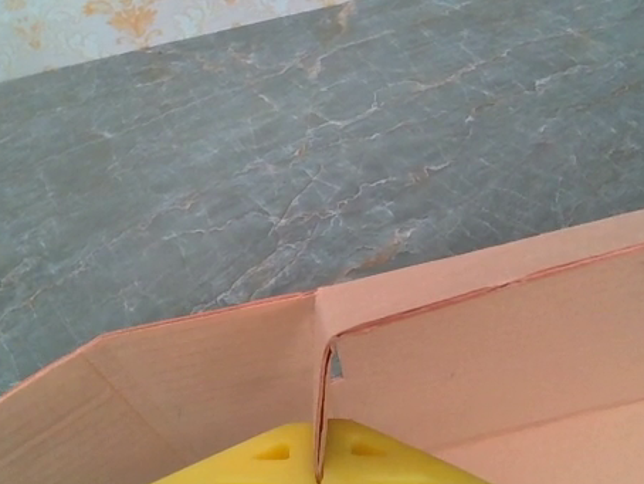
What's the depth to the surface at (98, 66)? No need to be exact. Reply in plain English. Relative to the camera, the surface at (98, 66) sits at a depth of 40 centimetres.
Estimate the true distance between the surface at (98, 66) and the surface at (324, 213). No need to be exact. Reply in plain English. The distance of the surface at (98, 66) from the surface at (324, 213) is about 24 centimetres.
Give me the range from the camera to the surface at (212, 232). No need to be exact. Reply in plain English. The distance between the camera and the surface at (212, 232) comes out to 28 centimetres.
